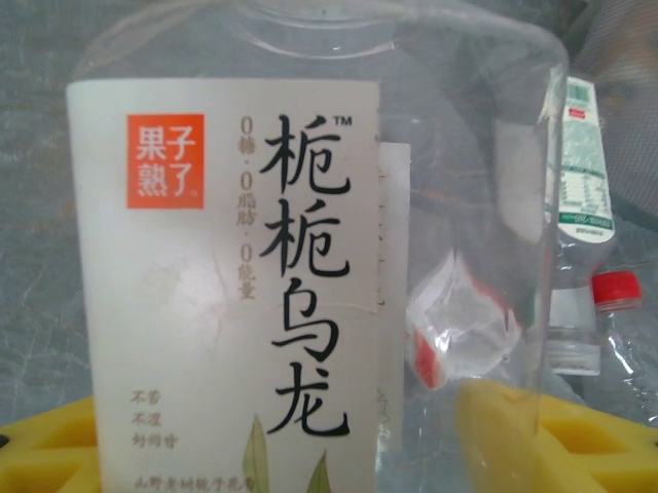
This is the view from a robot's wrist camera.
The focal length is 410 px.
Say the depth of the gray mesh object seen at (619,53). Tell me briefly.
About 27.4 cm from the camera.
